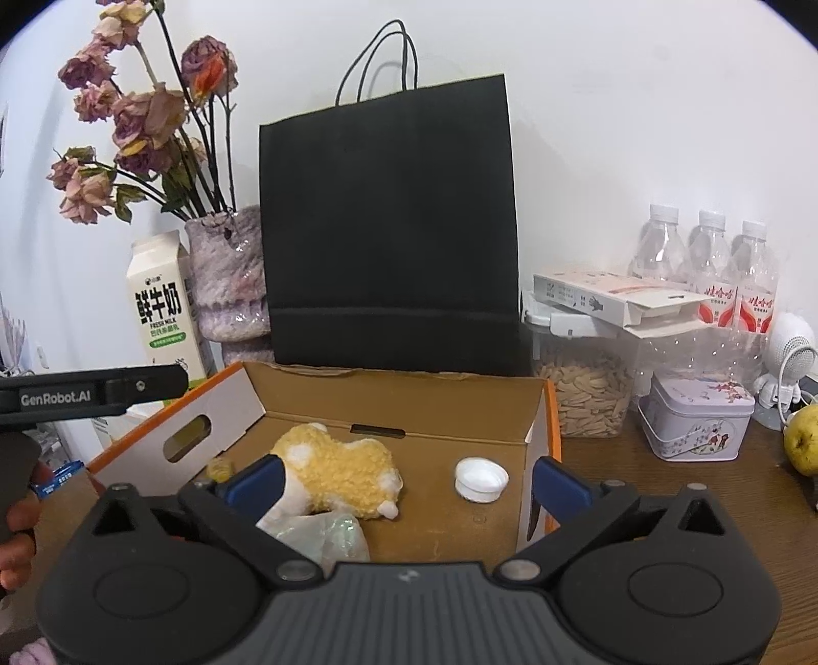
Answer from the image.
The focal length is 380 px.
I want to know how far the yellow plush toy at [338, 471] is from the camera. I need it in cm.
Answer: 25.1
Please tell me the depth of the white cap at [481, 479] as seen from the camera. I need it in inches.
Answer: 11.1
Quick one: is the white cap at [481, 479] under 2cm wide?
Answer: no
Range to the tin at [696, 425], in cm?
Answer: 26.5
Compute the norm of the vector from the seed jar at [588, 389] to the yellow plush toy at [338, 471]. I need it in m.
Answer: 0.227
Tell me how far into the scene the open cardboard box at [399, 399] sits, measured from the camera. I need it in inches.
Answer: 14.1
